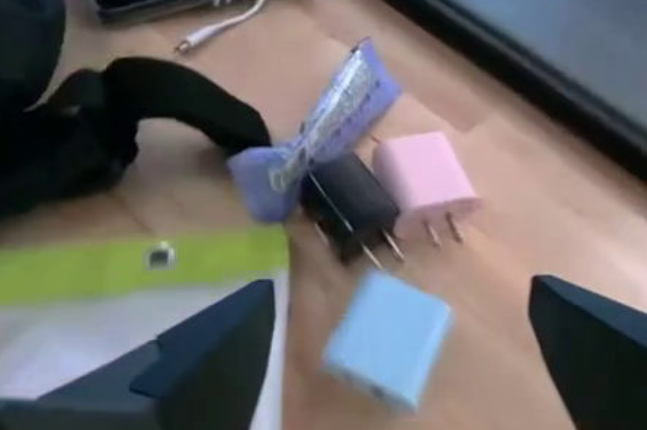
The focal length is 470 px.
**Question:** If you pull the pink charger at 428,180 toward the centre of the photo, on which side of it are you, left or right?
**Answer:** Left

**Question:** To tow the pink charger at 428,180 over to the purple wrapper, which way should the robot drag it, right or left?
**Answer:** Left

